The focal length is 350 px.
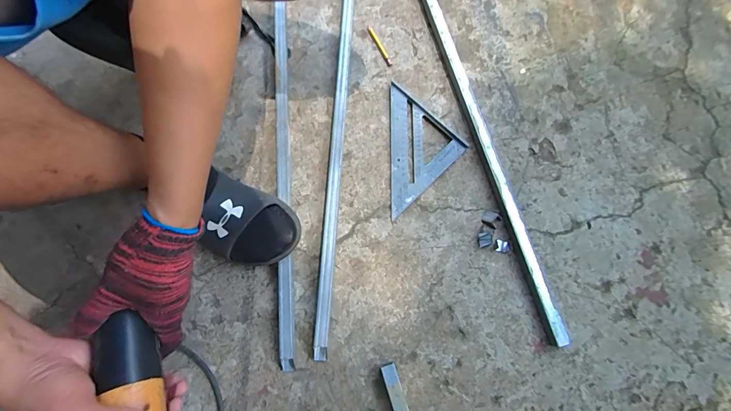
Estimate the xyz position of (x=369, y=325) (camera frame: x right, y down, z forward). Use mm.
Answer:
(6, 178, 516)

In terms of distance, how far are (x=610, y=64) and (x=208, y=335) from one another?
827mm

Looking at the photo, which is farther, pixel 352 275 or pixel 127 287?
pixel 352 275

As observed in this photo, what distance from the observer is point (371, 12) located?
67.6cm

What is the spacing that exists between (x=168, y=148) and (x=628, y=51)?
77.6cm

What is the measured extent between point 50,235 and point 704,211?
3.409ft

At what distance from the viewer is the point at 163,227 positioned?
32.1 centimetres

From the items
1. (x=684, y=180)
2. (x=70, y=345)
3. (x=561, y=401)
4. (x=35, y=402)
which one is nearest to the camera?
(x=35, y=402)

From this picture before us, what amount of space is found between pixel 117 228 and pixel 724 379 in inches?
36.39

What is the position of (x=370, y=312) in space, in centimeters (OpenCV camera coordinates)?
(0.7, 16.1, 52.1)

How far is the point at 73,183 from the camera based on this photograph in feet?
1.019

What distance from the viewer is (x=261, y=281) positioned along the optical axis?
53.6 centimetres

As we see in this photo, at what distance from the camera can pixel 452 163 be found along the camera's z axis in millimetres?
577

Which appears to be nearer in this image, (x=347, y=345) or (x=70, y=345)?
(x=70, y=345)

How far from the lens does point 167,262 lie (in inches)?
12.98

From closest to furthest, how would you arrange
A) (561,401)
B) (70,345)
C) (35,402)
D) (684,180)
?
1. (35,402)
2. (70,345)
3. (561,401)
4. (684,180)

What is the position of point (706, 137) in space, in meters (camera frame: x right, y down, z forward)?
(0.586, -0.117, 0.596)

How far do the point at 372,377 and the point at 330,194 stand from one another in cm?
27.8

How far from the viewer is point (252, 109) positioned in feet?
2.029

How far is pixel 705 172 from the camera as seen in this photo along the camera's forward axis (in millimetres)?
577

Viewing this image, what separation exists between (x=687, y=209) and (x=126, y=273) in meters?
0.776

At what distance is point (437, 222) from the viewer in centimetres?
55.8
